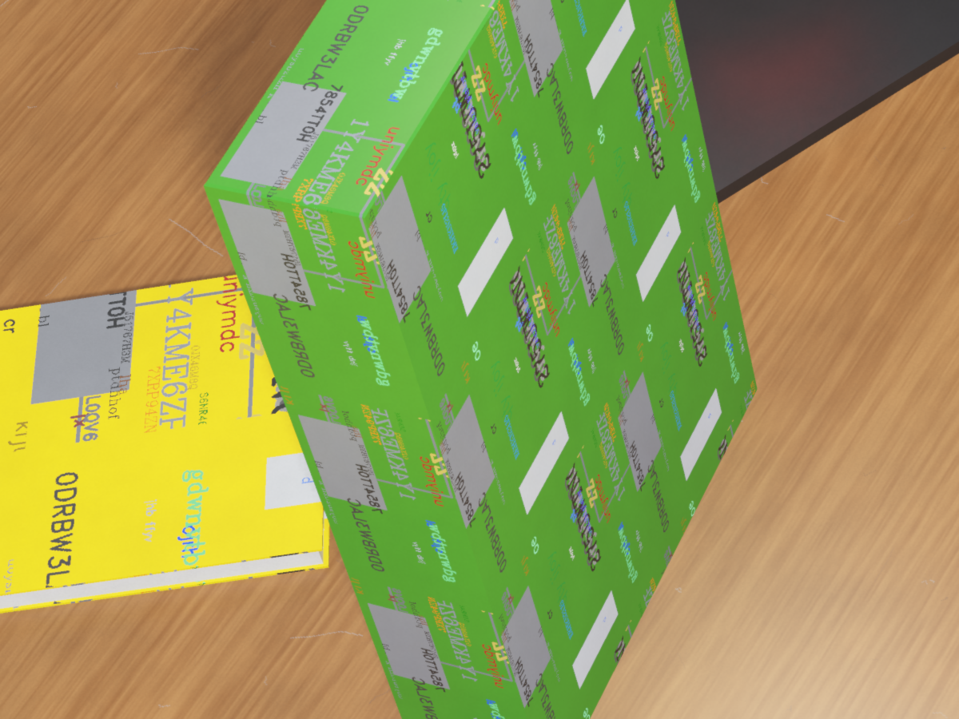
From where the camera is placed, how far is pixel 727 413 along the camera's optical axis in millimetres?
1238

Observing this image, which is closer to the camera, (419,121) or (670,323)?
(419,121)

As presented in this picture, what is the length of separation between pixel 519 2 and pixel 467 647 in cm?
22.6

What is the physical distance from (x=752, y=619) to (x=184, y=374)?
262 mm

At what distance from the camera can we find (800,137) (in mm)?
1339

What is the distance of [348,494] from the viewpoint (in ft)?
3.49

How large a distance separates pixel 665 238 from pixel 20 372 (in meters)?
0.31

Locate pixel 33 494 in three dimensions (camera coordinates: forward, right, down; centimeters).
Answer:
(128.7, -17.3, 5.2)

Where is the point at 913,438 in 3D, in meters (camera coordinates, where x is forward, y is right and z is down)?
(1.232, 0.161, 0.029)

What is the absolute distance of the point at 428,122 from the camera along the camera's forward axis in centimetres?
97.0

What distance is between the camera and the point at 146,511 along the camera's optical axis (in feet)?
4.16

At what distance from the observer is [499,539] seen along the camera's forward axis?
107.4 cm

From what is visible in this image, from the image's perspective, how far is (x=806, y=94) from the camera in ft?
4.45

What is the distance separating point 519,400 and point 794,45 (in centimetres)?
36.1

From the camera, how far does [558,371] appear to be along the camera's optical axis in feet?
3.58

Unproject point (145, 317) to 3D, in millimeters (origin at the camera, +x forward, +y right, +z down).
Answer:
(1339, -135, -17)

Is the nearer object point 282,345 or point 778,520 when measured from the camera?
point 282,345

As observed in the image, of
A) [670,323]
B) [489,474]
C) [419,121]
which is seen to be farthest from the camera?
[670,323]

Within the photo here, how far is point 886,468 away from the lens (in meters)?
1.23

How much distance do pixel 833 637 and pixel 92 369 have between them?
330 mm

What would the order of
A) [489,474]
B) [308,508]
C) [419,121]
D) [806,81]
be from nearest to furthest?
1. [419,121]
2. [489,474]
3. [308,508]
4. [806,81]

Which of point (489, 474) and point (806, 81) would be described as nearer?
point (489, 474)

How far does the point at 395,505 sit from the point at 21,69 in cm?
48.7
